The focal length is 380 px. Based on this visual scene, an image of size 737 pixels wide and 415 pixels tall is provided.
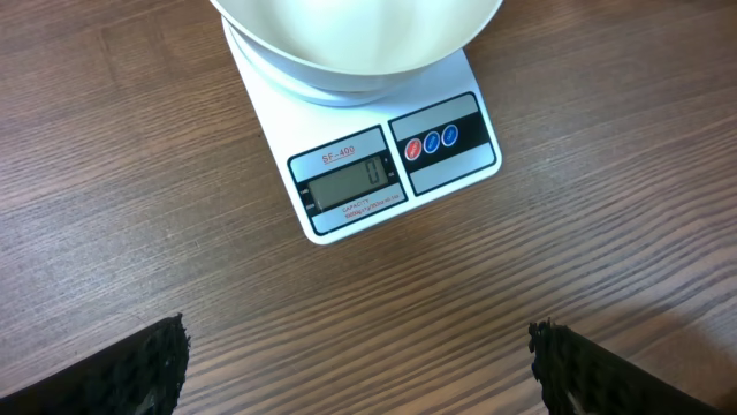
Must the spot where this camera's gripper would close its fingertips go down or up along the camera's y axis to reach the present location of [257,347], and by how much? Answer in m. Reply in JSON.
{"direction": "down", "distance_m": 0.060}

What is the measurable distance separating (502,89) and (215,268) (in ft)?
0.826

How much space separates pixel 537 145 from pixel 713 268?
7.39 inches

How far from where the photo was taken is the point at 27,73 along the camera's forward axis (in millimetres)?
243

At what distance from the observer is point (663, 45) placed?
32.0 cm

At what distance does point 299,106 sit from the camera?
244 mm

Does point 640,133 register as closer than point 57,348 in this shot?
No

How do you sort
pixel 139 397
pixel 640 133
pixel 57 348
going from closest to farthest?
pixel 139 397 < pixel 57 348 < pixel 640 133

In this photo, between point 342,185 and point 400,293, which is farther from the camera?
point 400,293

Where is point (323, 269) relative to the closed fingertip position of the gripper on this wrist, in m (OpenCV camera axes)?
(-0.032, 0.009, 0.168)

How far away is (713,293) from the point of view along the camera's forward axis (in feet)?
1.020

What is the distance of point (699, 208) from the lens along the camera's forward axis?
314mm

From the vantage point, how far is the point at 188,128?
25.5 centimetres

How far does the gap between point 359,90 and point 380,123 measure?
0.046 metres

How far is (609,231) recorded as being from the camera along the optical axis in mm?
300

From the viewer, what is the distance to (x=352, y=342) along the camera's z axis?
0.862ft

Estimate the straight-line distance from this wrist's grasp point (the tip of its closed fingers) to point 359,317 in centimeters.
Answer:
17.5

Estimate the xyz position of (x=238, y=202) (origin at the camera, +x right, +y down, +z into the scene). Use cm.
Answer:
(-9.0, -0.4, 25.7)

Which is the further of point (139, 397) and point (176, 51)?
point (176, 51)

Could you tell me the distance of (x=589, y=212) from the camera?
298mm

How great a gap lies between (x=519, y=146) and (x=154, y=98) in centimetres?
26.9

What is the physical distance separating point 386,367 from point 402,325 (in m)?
0.031

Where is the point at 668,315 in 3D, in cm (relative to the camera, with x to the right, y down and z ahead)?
(24.5, 8.7, 30.3)

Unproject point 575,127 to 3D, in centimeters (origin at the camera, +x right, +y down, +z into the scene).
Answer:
(16.7, -6.6, 30.1)

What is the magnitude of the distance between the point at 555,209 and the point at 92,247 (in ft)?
1.090

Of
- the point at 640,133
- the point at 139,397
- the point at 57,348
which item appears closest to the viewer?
the point at 139,397

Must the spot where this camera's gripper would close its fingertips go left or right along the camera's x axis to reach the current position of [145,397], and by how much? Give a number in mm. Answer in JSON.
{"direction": "left", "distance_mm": 47}
